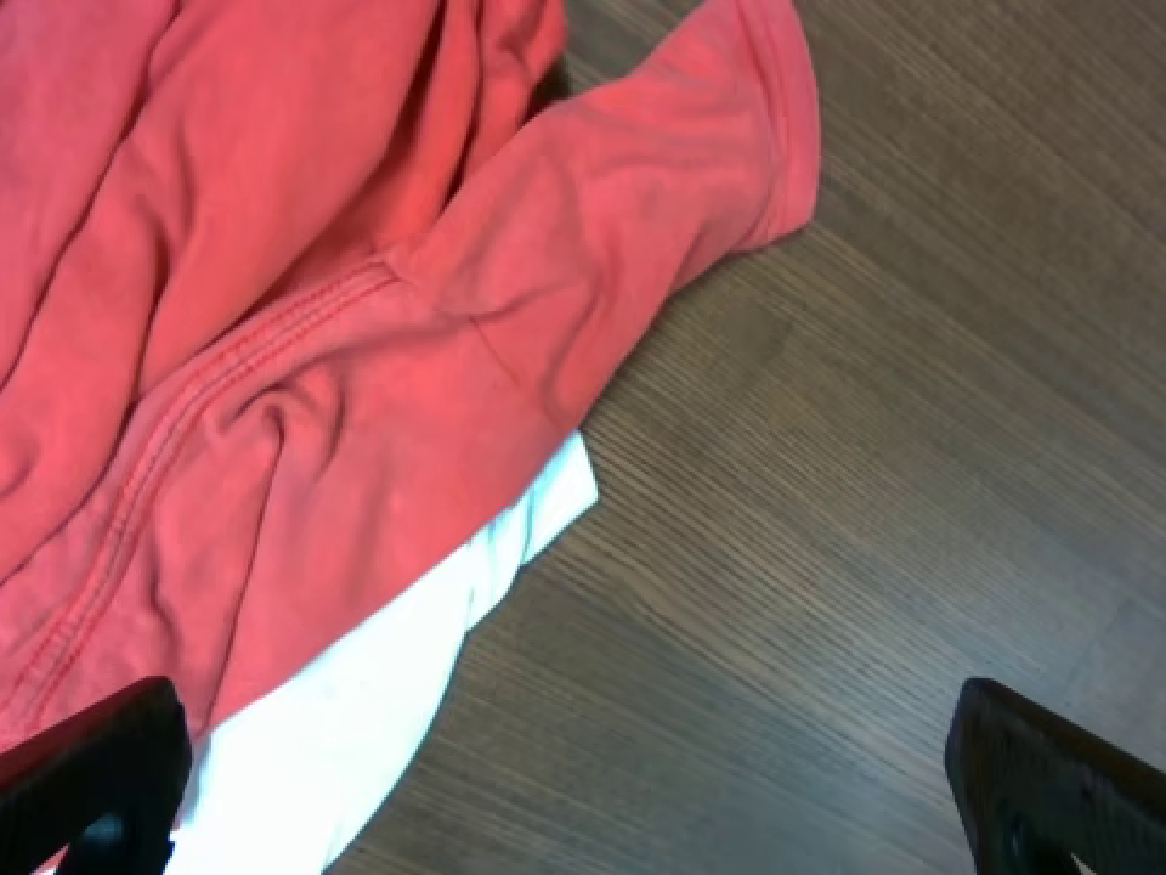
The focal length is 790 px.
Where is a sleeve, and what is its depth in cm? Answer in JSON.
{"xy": [652, 178], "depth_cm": 20.5}
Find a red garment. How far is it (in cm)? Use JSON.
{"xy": [57, 217], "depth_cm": 17.0}
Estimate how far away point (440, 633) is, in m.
0.22
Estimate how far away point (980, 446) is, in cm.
26.1
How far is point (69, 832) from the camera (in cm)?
7.4
